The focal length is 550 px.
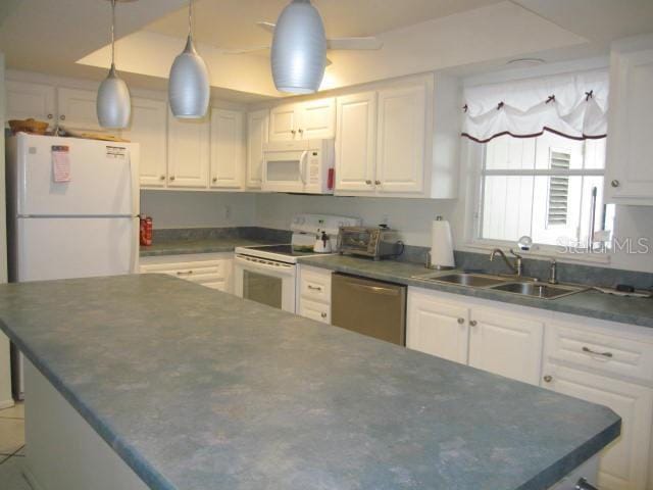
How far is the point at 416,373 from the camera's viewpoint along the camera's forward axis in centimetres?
145

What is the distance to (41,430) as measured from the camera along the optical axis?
2240mm

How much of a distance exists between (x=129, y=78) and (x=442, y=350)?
2.83m

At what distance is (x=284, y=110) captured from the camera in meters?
4.44

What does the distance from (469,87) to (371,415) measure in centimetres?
287

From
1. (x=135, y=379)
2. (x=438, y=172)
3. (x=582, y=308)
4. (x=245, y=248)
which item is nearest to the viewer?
(x=135, y=379)

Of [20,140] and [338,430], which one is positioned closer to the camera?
[338,430]

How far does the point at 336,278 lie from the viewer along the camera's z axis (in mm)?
3588

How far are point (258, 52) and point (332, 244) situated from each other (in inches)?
62.0

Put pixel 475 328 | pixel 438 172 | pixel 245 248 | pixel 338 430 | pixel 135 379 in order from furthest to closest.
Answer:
1. pixel 245 248
2. pixel 438 172
3. pixel 475 328
4. pixel 135 379
5. pixel 338 430

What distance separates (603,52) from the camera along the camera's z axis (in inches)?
111

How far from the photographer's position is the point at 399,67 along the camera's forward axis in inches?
137

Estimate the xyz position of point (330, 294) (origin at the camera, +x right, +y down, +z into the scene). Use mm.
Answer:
(24, 331, 3650)

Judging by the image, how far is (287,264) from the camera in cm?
397

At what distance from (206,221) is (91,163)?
1.63 meters

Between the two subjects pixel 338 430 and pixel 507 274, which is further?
pixel 507 274

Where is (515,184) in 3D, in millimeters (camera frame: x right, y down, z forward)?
(1194, -383, 3447)

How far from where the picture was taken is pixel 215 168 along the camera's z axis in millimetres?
4641

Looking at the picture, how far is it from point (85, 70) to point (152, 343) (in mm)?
2734

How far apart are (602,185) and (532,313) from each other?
37.5 inches

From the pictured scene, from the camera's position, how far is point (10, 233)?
11.2ft

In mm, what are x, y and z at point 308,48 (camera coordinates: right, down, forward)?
(-42, -457, 1272)

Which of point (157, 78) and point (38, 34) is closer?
point (38, 34)
